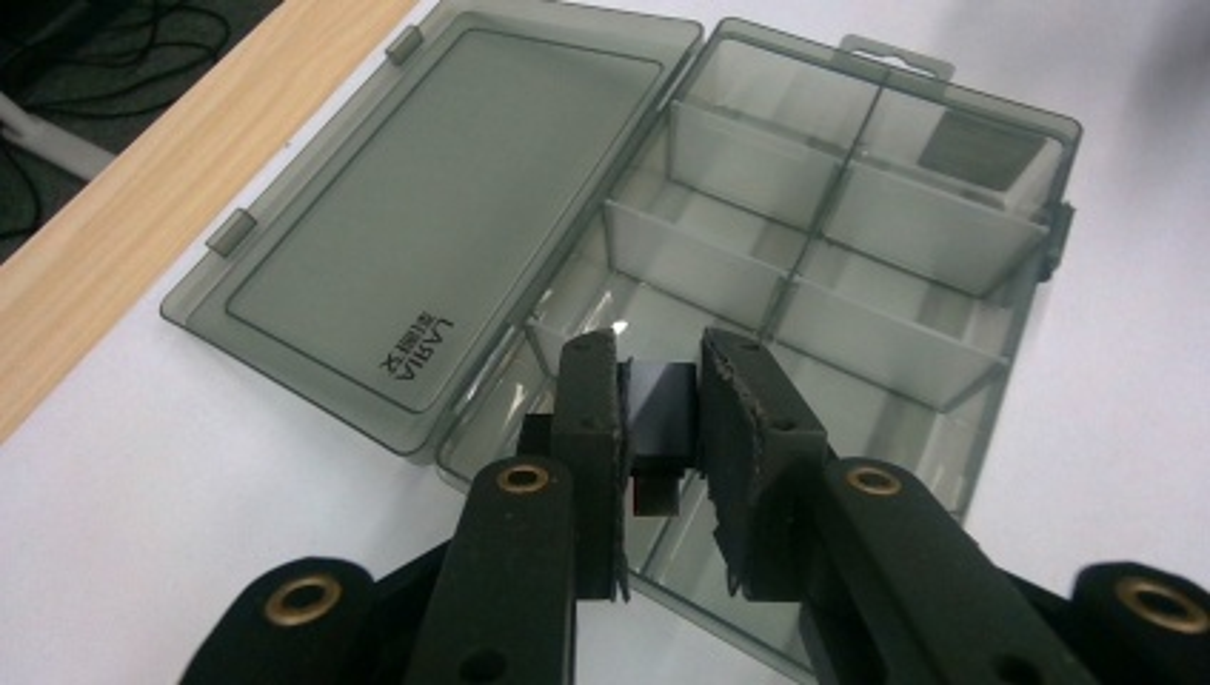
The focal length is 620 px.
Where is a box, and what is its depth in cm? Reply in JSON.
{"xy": [914, 226], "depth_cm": 20.9}
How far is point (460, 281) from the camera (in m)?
0.235
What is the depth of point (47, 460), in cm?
22.0
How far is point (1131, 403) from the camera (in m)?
0.206
